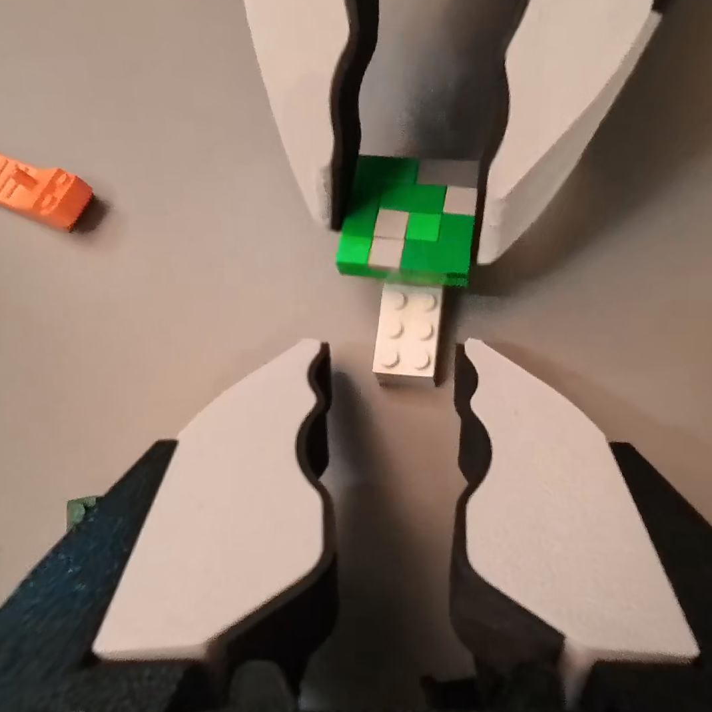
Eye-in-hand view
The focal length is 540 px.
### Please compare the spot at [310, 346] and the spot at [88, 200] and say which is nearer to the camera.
The spot at [310, 346]

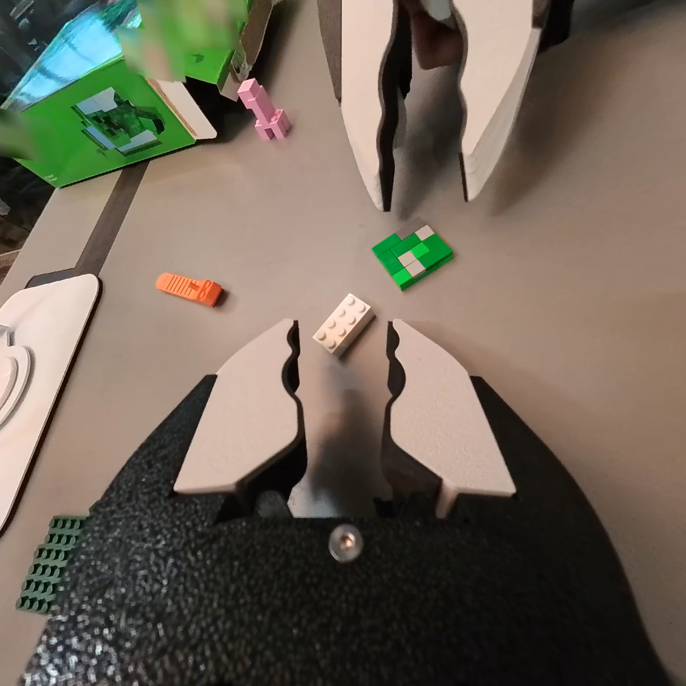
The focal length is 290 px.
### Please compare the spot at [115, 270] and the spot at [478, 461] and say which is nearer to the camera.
The spot at [478, 461]

